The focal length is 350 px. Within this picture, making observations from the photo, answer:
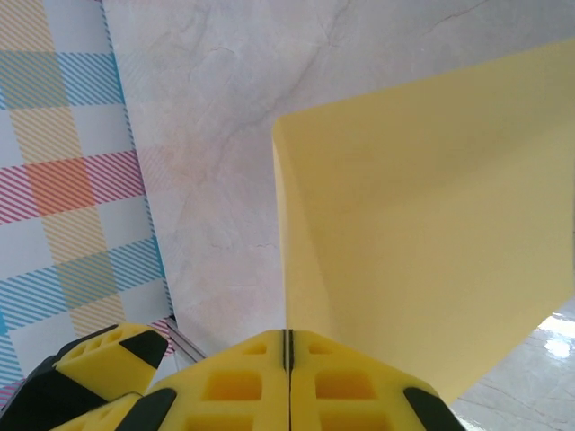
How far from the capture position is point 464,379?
178 mm

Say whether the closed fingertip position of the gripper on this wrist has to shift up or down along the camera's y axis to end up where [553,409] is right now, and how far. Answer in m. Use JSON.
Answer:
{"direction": "down", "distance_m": 0.066}

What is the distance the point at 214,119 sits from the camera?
0.379 m

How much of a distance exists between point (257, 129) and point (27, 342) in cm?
55.2

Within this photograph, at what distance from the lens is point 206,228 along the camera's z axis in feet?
1.530

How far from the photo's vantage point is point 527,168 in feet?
0.496

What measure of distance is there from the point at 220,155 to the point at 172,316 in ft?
1.516

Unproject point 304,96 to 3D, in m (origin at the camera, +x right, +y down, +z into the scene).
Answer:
(0.016, -0.091, 0.268)

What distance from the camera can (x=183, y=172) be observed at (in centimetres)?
47.8

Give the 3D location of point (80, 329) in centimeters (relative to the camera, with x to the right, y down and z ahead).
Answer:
(-36.2, 20.0, 62.4)

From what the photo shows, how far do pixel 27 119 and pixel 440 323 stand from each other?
64.5cm

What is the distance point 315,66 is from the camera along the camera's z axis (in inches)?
9.86

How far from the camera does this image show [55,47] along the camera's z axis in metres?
0.558

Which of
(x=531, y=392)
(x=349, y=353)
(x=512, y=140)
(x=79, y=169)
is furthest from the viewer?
(x=79, y=169)

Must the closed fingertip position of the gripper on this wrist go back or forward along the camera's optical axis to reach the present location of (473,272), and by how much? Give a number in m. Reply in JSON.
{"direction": "forward", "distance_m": 0.063}

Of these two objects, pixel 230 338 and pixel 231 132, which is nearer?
pixel 231 132

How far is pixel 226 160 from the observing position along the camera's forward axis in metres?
0.380

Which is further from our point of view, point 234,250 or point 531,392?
point 234,250

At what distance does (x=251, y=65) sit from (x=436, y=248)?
9.29 inches

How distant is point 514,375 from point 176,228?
47.0 centimetres

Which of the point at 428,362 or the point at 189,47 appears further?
the point at 189,47

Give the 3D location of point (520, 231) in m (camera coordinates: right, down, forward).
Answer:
(0.107, 0.007, 0.157)

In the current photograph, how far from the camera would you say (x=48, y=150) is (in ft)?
1.865

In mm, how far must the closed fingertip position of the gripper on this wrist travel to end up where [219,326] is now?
450

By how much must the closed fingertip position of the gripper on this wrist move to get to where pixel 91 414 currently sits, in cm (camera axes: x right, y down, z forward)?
(-8.8, 5.4, 6.4)

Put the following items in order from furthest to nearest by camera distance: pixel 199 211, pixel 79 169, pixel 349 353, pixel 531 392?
pixel 79 169
pixel 199 211
pixel 531 392
pixel 349 353

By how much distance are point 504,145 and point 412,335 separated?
0.296ft
